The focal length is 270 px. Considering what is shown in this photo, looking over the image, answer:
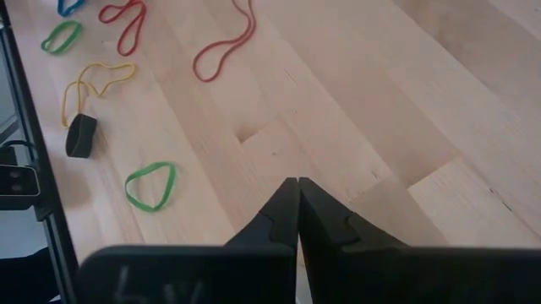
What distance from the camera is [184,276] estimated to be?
3.4 cm

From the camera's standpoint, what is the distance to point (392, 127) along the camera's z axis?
0.733 feet

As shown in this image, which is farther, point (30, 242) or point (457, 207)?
point (30, 242)

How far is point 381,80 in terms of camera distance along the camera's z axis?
234mm

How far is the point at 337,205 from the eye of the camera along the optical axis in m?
0.080

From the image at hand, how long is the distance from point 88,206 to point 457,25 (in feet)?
1.349

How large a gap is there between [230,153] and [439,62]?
196 millimetres

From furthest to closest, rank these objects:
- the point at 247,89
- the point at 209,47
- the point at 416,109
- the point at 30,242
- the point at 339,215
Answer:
the point at 30,242
the point at 209,47
the point at 247,89
the point at 416,109
the point at 339,215

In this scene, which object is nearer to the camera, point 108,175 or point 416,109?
point 416,109

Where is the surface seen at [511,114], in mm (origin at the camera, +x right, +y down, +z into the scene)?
(177, -26, 198)

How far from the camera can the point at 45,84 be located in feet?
1.282

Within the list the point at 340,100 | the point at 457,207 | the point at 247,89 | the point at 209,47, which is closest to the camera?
the point at 457,207

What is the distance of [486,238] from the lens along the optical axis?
18.8cm

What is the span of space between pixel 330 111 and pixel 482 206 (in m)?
0.132

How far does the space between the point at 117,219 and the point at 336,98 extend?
10.32 inches

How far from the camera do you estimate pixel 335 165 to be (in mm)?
232

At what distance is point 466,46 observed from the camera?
0.217 metres

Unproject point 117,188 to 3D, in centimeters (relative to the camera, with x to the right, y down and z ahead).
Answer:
(-17.0, 4.3, 30.7)

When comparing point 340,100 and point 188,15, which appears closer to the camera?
point 340,100

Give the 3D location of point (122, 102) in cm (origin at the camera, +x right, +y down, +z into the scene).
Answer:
(-17.7, -5.8, 33.2)

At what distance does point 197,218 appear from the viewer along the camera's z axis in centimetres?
26.6

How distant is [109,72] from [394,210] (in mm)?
362

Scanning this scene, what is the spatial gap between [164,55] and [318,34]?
181 millimetres
